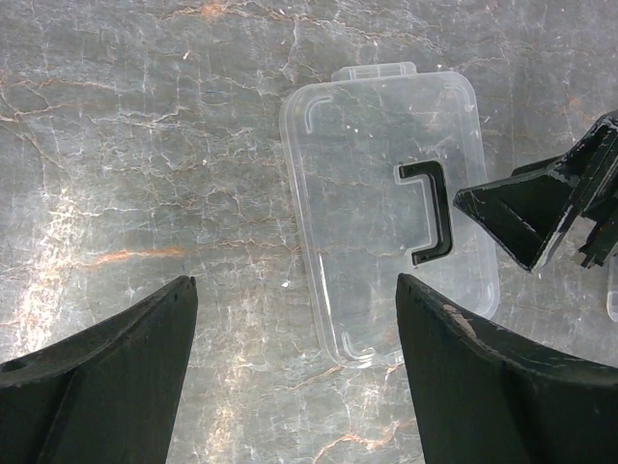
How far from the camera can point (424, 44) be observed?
0.352 meters

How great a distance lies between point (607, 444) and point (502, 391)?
1.9 centimetres

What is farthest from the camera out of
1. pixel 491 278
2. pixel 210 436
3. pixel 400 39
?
pixel 491 278

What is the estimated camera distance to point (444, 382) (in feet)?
0.328

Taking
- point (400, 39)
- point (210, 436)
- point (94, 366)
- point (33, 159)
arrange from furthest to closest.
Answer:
point (400, 39), point (210, 436), point (33, 159), point (94, 366)

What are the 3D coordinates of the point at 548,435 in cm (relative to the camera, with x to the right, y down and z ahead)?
(3.4, 2.9, 6.0)

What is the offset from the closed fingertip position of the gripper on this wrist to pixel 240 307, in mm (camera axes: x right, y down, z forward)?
(-45, 36, 153)

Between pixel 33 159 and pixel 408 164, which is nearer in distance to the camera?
pixel 33 159

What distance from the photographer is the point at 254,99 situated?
29.9 cm

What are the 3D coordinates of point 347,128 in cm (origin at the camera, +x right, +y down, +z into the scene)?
(3.0, -8.1, 32.8)

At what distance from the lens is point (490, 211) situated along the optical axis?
288 mm

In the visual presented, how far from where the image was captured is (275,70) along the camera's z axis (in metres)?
0.303

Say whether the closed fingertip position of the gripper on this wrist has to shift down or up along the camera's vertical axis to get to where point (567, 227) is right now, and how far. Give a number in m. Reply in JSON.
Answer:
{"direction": "up", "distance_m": 0.022}

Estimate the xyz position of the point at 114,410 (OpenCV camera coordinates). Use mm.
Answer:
(-39, 35, 81)

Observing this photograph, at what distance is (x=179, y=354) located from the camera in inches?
4.89

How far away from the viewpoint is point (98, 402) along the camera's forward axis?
0.246ft

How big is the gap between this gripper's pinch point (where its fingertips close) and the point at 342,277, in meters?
0.187

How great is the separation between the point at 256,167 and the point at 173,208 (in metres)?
0.065

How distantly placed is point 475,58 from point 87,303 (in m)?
0.369

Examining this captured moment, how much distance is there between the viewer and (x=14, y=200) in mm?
245

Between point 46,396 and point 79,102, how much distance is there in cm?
24.6

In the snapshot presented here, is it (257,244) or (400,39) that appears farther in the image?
(400,39)

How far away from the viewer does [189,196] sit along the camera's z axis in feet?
0.935

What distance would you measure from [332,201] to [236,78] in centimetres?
11.4

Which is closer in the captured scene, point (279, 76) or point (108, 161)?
point (108, 161)

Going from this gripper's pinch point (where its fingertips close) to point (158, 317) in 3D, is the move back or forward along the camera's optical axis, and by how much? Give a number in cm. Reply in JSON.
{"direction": "back", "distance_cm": 4.2}
